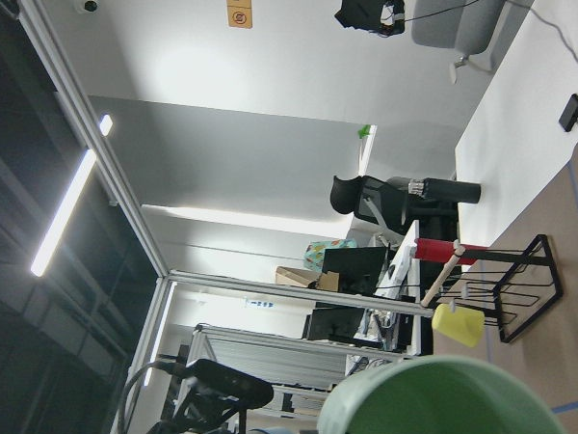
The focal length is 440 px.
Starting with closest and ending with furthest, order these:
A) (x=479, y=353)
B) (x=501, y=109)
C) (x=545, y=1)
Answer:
(x=479, y=353)
(x=545, y=1)
(x=501, y=109)

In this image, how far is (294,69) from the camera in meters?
3.191

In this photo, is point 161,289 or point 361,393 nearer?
point 361,393

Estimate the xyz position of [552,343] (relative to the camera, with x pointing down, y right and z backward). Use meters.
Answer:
(0.225, 0.468, -0.792)

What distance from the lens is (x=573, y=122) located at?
98.8cm

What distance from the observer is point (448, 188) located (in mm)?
1506

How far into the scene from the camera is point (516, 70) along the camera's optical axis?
4.338 ft

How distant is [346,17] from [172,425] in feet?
3.960

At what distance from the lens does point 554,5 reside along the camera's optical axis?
1145 mm

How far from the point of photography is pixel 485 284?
1.110 m

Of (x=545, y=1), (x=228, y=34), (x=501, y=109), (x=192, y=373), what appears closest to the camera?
(x=192, y=373)

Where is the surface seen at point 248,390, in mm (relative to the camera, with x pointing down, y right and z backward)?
(167, -39, -429)

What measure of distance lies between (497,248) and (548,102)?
1.293ft

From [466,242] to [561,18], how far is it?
741 millimetres

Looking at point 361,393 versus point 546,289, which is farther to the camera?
point 546,289

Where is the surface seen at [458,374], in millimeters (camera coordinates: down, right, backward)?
(72, 77, -203)

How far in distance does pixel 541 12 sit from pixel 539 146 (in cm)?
38.7

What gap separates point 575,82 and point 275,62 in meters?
2.408

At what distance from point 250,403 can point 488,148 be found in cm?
131.4

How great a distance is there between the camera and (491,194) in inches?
55.22

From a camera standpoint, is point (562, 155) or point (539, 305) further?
point (562, 155)

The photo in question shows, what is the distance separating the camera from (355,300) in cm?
149.1

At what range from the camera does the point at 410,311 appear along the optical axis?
1470mm
